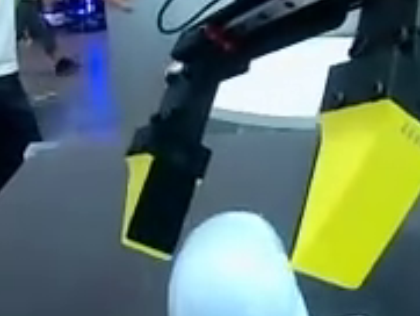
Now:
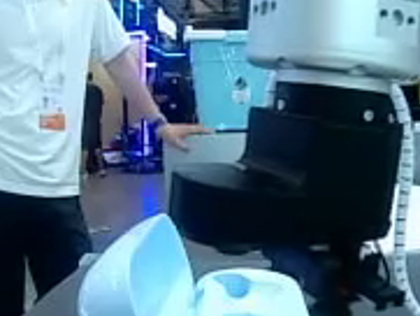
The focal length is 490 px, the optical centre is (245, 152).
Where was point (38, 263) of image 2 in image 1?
out of view
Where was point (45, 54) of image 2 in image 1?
out of view
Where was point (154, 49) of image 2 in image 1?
out of view
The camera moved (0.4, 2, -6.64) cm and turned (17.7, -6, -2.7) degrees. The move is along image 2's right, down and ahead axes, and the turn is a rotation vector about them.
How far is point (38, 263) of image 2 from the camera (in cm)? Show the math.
Match in image 1: out of view, so can't triangulate
Estimated depth ≈ 113.0 cm
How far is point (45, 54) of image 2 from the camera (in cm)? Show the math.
Match in image 1: out of view, so can't triangulate
Estimated depth ≈ 106.3 cm
